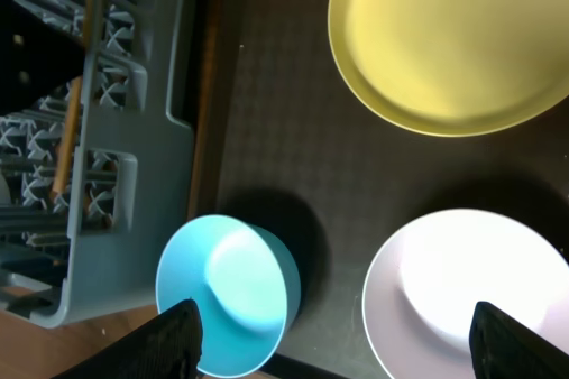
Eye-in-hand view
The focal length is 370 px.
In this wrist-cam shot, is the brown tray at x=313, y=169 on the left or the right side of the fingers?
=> Left
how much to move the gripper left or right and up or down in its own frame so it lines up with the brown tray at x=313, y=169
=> 1.5 cm left; 2.8 cm down
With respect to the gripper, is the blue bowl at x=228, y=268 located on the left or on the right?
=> Left
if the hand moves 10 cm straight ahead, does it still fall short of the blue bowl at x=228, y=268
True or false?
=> True
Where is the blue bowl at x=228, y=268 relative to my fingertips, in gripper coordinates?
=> 9.0 cm left; 11.3 cm down; 18.9 cm forward
